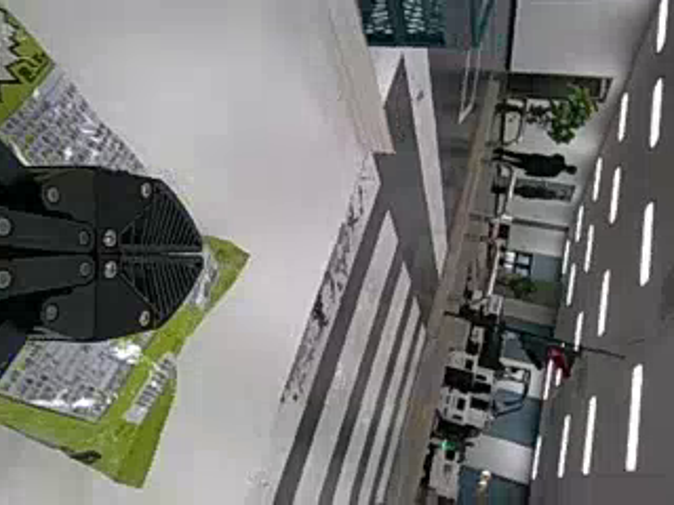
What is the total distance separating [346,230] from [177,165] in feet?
8.111

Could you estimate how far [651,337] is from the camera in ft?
17.717

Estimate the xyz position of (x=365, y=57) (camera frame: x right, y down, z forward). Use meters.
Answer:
(0.034, -0.230, 0.535)

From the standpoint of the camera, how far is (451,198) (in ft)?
20.880

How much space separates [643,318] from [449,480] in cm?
457.9

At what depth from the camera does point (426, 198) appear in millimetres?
4795

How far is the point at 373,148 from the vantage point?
69.0 centimetres

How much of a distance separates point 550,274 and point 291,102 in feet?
48.863

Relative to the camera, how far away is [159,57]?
0.998 ft

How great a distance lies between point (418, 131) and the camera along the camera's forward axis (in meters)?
3.972

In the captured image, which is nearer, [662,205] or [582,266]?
[662,205]

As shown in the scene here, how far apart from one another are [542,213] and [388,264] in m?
11.834

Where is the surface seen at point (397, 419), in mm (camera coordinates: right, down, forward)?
(723, 2016, 5496)

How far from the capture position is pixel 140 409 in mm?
249

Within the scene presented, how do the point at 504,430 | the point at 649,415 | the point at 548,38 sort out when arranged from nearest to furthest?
the point at 649,415 → the point at 548,38 → the point at 504,430

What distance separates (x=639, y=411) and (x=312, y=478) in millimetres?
4420

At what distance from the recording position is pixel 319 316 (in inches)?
103.89

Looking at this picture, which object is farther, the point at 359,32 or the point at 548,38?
the point at 548,38

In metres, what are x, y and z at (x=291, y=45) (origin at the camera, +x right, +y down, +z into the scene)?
(-0.045, -0.206, 0.452)

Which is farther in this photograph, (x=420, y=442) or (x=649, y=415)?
(x=420, y=442)

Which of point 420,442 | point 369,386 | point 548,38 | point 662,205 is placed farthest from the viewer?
point 548,38

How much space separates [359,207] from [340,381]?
1.235 metres

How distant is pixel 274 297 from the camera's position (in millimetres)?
509
